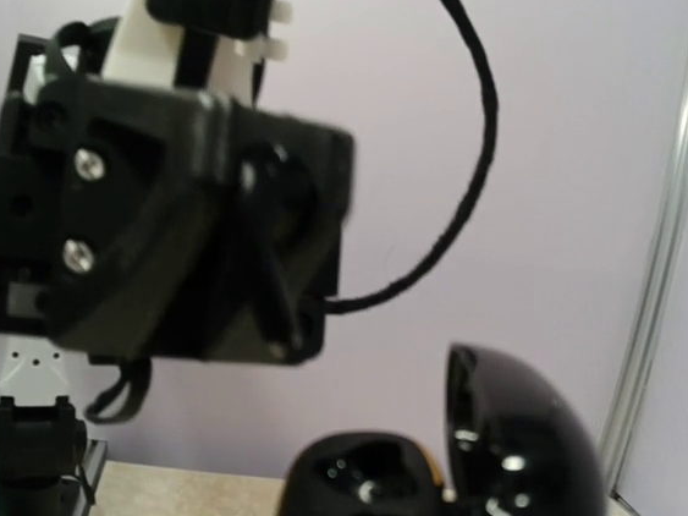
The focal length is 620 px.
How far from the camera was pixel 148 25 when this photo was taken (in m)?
0.170

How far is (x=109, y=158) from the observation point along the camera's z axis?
134mm

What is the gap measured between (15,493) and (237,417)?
32.7 cm

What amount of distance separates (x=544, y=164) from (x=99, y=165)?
756 millimetres

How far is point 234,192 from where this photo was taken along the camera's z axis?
0.302 feet

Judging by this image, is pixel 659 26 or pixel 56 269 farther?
pixel 659 26

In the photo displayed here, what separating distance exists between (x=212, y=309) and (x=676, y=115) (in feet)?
2.975

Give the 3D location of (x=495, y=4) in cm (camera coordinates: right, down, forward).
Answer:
(19.3, -32.5, 75.5)

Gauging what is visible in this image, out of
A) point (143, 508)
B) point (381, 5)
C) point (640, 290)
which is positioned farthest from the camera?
point (640, 290)

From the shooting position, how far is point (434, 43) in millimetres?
749

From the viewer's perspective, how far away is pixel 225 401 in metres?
0.776

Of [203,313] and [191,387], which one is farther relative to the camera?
[191,387]

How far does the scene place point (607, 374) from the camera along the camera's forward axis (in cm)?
89.4

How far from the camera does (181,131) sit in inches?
3.61

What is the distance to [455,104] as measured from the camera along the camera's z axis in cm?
76.9

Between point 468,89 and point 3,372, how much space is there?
612mm

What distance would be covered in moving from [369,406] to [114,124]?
0.729 meters

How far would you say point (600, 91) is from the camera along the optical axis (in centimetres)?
80.9

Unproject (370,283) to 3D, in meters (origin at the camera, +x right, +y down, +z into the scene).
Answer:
(0.034, 0.032, 0.787)

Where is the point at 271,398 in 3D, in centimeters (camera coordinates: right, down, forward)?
(-9.3, 18.0, 78.7)

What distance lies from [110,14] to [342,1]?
0.896 ft

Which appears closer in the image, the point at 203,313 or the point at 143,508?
the point at 203,313

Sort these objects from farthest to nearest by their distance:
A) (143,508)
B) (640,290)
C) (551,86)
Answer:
1. (640,290)
2. (551,86)
3. (143,508)
